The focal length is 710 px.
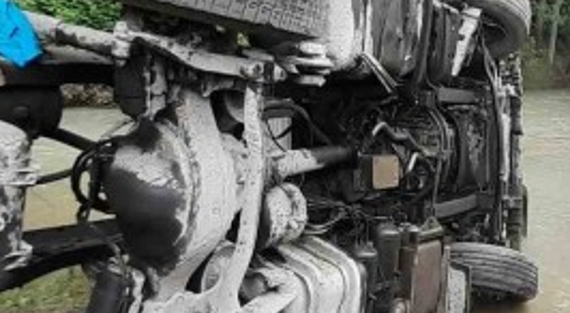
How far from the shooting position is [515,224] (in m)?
3.90

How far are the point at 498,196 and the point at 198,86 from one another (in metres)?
2.44

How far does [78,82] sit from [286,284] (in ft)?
2.59

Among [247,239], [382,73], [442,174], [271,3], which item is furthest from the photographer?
[442,174]

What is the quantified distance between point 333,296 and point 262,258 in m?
0.25

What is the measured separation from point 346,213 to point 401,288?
0.37 metres

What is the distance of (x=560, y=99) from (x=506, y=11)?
42.1 feet

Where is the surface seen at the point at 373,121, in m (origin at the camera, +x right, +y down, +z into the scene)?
(0.40, -0.16, 3.09)

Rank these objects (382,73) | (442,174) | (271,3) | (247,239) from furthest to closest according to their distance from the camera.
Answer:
(442,174)
(382,73)
(247,239)
(271,3)

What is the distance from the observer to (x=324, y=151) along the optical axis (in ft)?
9.13

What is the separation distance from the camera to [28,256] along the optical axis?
1.59m

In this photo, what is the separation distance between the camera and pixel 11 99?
1742 mm

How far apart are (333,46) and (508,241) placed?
2217 millimetres

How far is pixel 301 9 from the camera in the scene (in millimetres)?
1605

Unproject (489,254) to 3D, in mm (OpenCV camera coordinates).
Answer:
(1020, 487, 3404)

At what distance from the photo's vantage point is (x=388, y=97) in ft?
10.2

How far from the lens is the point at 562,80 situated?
57.2 feet

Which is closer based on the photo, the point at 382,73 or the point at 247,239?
the point at 247,239

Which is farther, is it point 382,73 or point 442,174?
point 442,174

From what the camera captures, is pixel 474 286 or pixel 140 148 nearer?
pixel 140 148

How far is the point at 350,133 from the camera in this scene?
3081mm

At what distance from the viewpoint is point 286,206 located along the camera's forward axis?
2252 millimetres

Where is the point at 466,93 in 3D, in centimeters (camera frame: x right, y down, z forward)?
(96, -33, 362)
